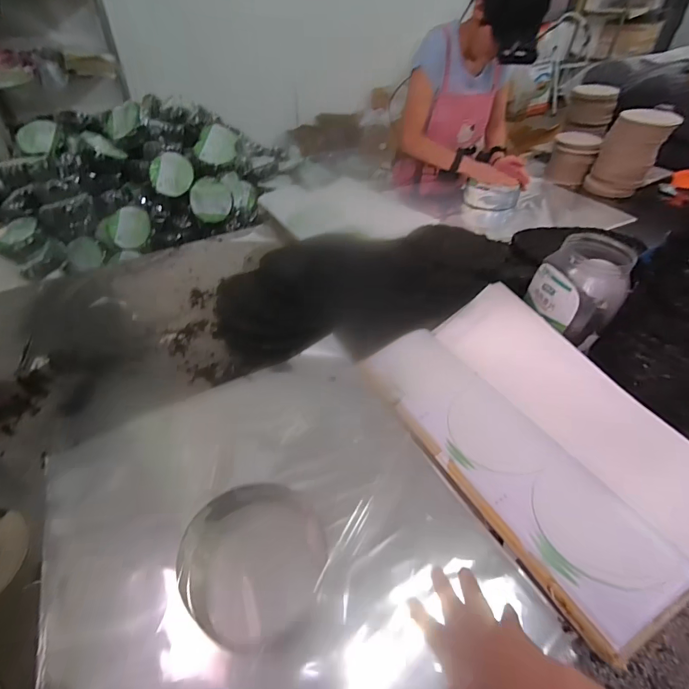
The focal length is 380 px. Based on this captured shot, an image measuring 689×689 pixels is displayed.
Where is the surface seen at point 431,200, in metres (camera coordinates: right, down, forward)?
(0.299, -0.517, 1.394)

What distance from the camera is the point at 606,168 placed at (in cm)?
140.2

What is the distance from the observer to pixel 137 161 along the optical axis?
1438 mm

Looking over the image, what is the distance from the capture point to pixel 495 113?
133.3cm

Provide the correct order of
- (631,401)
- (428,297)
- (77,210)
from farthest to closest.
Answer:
(77,210)
(428,297)
(631,401)

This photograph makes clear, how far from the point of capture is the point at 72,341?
0.80 meters

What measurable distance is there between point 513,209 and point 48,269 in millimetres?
1585

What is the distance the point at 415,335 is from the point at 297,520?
0.43 meters

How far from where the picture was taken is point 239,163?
156.9 centimetres

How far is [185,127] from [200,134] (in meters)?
0.06

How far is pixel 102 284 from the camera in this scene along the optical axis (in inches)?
37.40

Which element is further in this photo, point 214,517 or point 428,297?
point 428,297

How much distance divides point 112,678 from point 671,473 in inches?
29.92

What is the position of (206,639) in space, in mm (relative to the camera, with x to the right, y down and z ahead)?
(-170, 358, 448)

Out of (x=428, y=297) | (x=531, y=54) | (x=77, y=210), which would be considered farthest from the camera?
(x=77, y=210)

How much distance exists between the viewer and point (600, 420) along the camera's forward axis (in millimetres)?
650

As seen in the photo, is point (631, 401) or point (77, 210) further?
point (77, 210)

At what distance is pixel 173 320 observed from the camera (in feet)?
2.76

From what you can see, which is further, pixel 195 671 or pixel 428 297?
pixel 428 297

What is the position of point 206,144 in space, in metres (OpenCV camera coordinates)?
(-0.532, -0.759, 1.402)

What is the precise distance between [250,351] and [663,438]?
687 millimetres

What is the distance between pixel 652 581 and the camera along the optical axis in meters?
0.46

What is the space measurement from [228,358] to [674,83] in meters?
1.70
